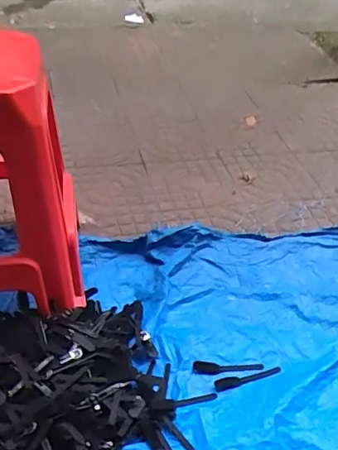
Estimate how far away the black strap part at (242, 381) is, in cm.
95.7
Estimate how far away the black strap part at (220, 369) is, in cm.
97.1
